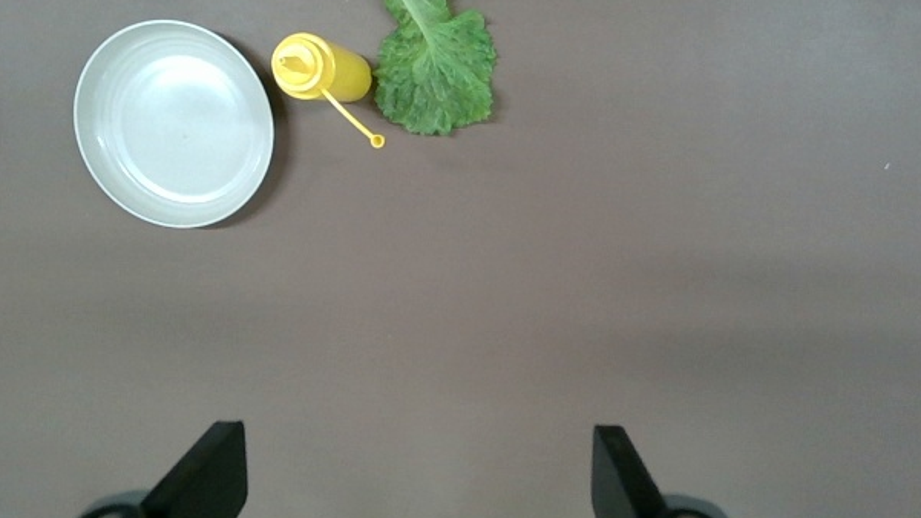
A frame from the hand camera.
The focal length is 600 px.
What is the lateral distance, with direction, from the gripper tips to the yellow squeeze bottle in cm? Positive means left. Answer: 9.3
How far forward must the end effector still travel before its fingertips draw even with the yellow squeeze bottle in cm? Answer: 28.1
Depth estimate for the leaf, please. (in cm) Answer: 54.5
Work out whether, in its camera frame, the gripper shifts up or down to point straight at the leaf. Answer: up
